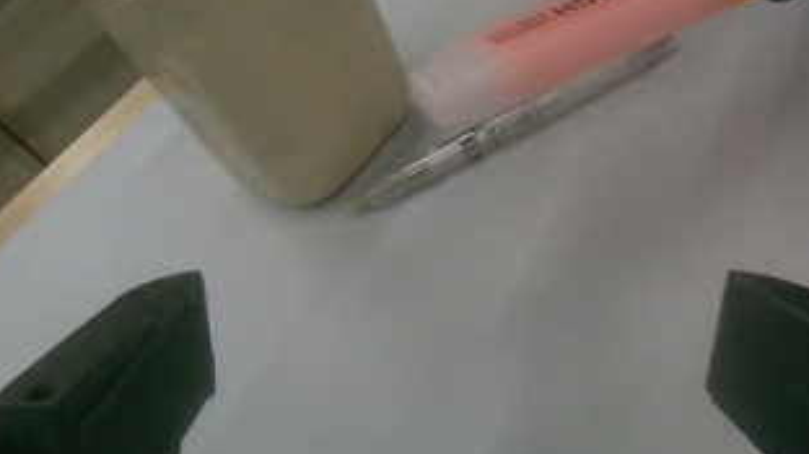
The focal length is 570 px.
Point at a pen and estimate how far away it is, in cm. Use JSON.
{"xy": [496, 133], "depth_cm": 22.4}
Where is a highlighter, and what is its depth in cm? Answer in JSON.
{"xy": [491, 71], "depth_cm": 13.4}
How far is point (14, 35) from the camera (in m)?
1.259
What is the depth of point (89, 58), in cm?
139.4
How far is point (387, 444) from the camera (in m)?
0.170
